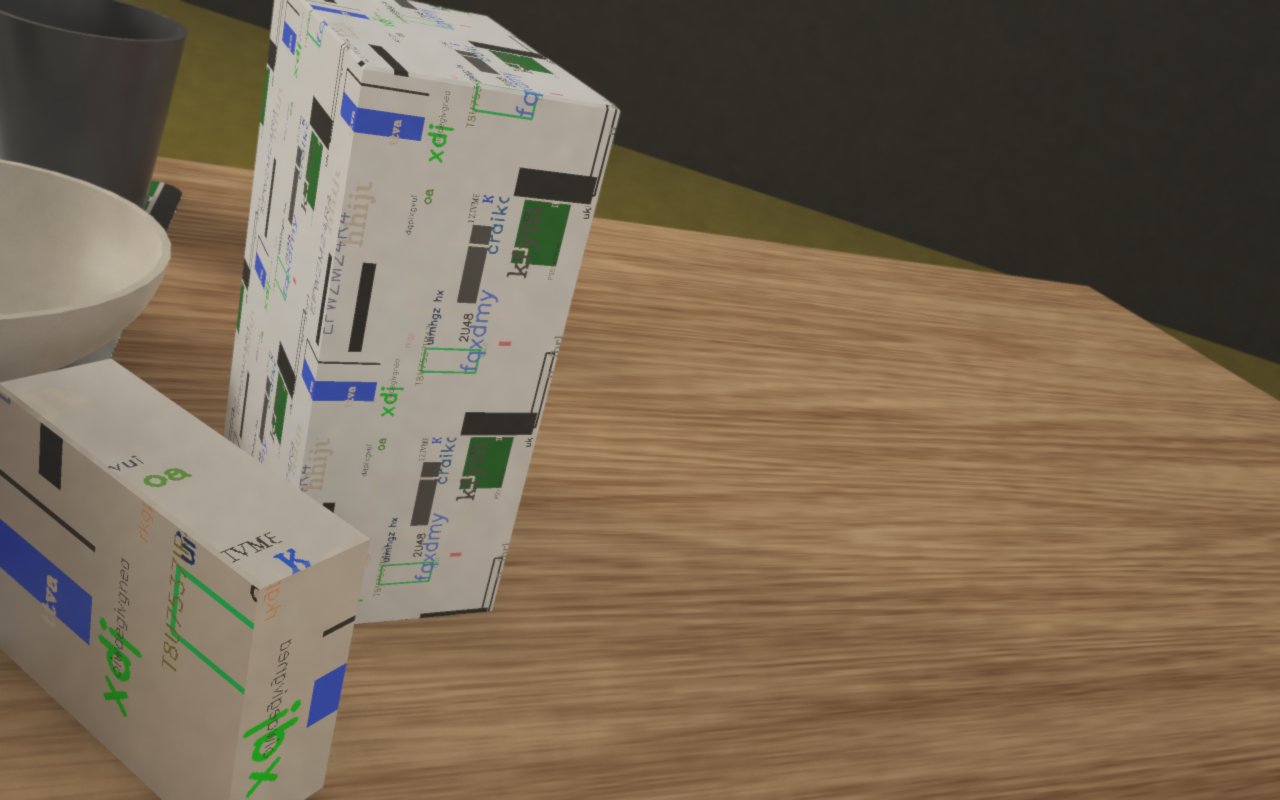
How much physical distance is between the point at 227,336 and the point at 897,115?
3213mm

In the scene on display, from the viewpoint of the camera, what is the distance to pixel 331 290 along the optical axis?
258mm

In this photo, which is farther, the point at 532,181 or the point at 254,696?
the point at 532,181

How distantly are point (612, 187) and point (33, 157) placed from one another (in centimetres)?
273.3

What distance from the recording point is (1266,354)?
3.38m

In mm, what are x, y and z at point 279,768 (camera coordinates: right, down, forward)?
(-78, 80, 240)

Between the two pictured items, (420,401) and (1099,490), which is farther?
(1099,490)

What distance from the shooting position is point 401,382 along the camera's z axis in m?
0.28

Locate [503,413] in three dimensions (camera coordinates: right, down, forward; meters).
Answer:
(-0.037, 0.004, 0.298)

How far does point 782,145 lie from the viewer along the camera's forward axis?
3.51 m

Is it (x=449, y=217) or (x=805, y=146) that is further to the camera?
(x=805, y=146)

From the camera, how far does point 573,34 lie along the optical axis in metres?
3.54

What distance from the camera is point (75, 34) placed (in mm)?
452

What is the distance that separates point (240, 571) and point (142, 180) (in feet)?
1.20

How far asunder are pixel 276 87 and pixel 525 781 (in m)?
0.20

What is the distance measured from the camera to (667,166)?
356.4cm

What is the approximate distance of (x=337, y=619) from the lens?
0.762 feet
